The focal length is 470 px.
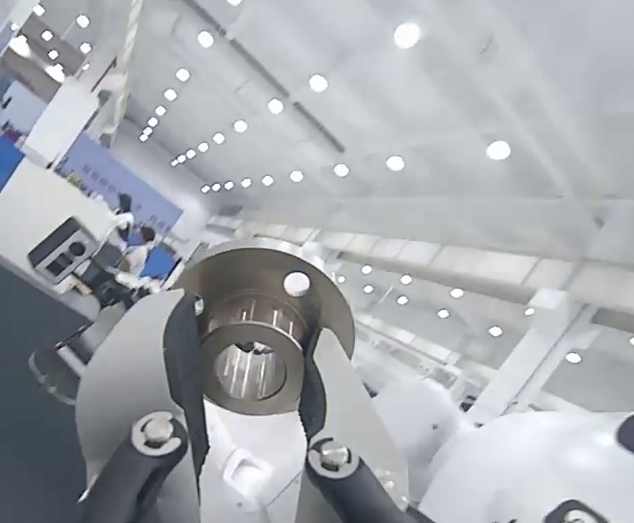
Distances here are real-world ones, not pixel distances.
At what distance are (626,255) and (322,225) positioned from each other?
4242 mm

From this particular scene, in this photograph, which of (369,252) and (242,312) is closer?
(242,312)

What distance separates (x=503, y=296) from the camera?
648.0cm

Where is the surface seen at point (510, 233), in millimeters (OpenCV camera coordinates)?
(2453, -329, 6437)

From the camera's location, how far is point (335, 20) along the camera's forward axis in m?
5.307

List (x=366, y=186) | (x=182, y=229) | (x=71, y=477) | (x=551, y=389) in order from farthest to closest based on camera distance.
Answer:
(x=366, y=186) → (x=182, y=229) → (x=551, y=389) → (x=71, y=477)

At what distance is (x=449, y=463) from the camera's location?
40.8 cm

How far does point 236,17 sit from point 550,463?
6699mm

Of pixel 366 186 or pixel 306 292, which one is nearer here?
pixel 306 292

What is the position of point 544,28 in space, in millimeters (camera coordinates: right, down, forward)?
(1750, -1796, 4127)

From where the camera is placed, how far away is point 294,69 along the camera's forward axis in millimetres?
6366

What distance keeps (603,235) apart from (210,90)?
5420 millimetres

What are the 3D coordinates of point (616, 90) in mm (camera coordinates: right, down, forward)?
(2355, -1337, 4183)

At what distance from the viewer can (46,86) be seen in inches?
256.82

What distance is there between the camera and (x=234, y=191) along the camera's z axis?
7.533m

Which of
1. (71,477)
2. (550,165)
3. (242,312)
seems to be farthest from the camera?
(550,165)

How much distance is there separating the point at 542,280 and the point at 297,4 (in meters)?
4.264

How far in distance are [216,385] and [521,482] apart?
0.291 metres

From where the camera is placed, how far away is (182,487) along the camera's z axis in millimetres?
81

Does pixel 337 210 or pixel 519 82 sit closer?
pixel 519 82

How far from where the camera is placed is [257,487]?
1.976 ft

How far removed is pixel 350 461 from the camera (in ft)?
0.280

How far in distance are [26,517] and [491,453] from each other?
4.244 ft
